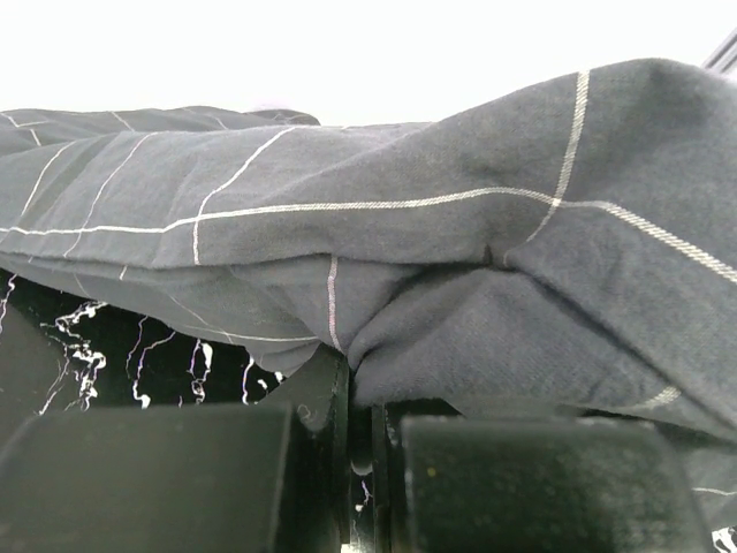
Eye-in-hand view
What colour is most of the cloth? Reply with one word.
Grey
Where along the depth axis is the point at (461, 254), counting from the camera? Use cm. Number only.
10
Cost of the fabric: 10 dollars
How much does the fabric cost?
10 dollars
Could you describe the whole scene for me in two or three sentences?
A folded, wrinkled grey cloth with a pattern of thin pale lines stretches across the view, pinched together near the middle. Two dark gripper jaws reach in from the bottom edge. Behind the cloth is a bright white area above and a black surface with irregular white veins below.
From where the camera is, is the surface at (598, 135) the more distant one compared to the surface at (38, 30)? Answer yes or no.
No
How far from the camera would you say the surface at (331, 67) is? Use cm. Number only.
61
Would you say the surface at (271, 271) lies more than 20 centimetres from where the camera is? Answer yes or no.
No
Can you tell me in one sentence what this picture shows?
A gripper's dark jaws are at a bunched-up piece of grey fabric with thin pale lines, seen close up.
